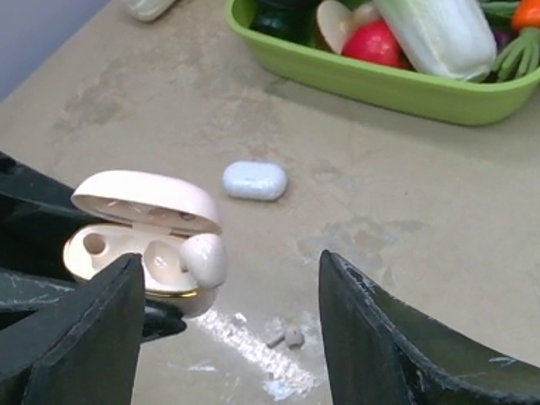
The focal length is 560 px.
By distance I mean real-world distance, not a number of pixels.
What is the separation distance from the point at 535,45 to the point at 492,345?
10.51 inches

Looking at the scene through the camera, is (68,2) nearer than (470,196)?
No

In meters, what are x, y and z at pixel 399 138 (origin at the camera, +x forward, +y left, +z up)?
(0.576, -0.132, 0.065)

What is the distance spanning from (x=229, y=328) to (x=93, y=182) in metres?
0.335

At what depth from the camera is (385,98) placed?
0.575 m

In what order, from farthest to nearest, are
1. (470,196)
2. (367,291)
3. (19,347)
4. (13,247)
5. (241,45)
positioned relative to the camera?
1. (241,45)
2. (470,196)
3. (13,247)
4. (367,291)
5. (19,347)

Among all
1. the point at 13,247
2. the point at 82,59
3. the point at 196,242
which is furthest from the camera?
the point at 82,59

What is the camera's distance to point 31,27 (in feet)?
2.526

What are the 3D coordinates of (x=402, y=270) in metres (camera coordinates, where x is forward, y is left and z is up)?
(0.496, -0.116, -0.059)

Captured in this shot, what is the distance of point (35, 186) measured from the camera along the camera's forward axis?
0.204 m

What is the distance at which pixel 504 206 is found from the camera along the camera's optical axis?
0.512 m

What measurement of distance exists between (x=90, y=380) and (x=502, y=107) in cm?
50.8

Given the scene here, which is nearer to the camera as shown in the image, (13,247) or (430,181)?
(13,247)

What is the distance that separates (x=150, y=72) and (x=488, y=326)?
0.496 meters

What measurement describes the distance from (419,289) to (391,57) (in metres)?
0.226

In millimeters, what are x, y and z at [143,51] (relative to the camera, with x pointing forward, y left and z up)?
(739, 172, 204)

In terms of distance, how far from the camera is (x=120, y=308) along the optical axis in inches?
4.62

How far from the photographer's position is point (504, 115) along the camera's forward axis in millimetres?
539

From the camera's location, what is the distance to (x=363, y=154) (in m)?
0.573

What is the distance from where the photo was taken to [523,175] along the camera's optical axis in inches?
20.72

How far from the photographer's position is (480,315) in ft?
1.517

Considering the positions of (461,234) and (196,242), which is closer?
(196,242)

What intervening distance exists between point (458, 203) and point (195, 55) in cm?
38.1
